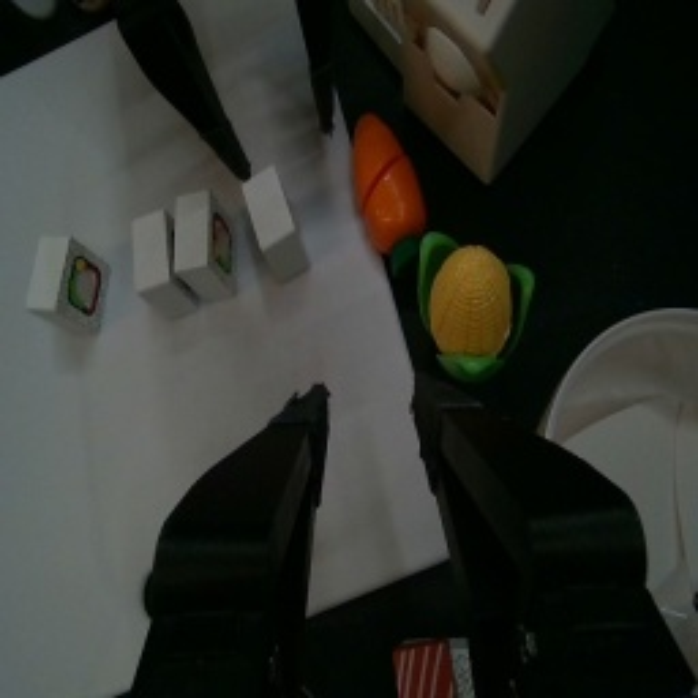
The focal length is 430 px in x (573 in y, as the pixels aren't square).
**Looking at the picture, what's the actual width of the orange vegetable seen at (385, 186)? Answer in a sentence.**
The orange vegetable seen at (385, 186) is roughly 35 millimeters across.

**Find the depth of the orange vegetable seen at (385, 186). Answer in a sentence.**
Looking through the camera, the orange vegetable seen at (385, 186) is about 251 millimeters away.

